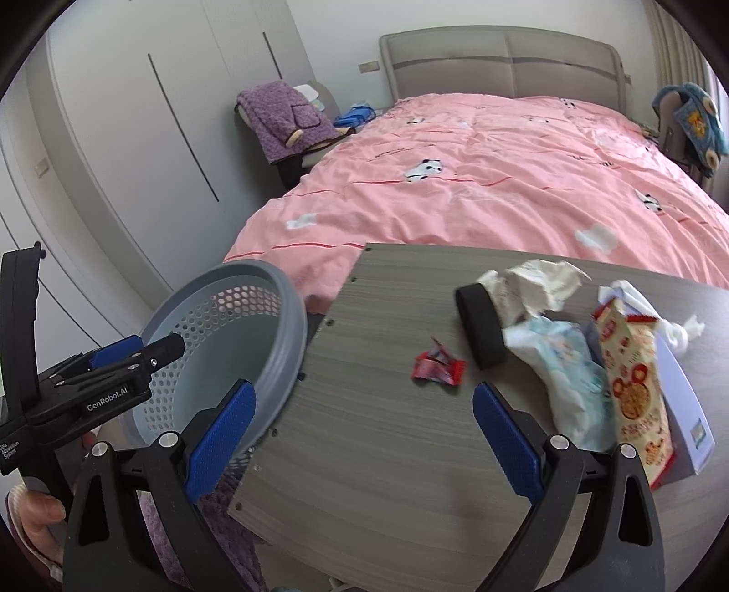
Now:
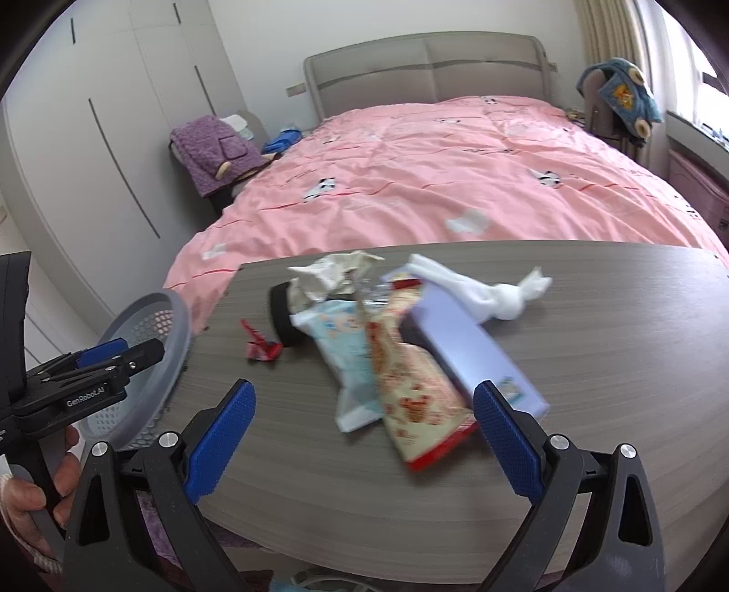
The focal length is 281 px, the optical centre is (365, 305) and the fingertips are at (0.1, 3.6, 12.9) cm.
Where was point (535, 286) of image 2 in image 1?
[697, 331]
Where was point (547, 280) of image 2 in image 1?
[703, 326]
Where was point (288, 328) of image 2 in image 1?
[496, 347]
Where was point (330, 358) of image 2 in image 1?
[567, 395]
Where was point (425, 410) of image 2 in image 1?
[657, 453]
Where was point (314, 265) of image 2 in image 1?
[524, 271]
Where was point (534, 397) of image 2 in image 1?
[710, 438]
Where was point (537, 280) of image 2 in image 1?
[699, 325]
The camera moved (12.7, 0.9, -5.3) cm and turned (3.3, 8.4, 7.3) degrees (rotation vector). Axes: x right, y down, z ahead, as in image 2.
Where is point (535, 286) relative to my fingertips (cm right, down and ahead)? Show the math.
In image 1: (697, 331)
Lens distortion: too large to triangulate
Estimated depth ≈ 19.1 cm
Right of the camera ≈ 13.3 cm
Down from the camera ≈ -1.5 cm
From the fingertips = (right, down, depth) − fingertips = (13.3, -1.5, 19.1) − (0.1, 3.6, 12.9) = (13.2, -5.1, 6.2) cm
If I closed now, would that point be between the fingertips? no
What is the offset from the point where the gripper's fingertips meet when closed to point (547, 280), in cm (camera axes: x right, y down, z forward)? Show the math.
In image 1: (703, 326)
Lens distortion: too large to triangulate
Estimated depth ≈ 19.1 cm
Right of the camera ≈ 14.7 cm
Down from the camera ≈ -2.0 cm
From the fingertips = (right, down, depth) − fingertips = (14.7, -2.0, 19.1) − (0.1, 3.6, 12.9) = (14.6, -5.6, 6.2) cm
If I closed now, would that point be between the fingertips? no
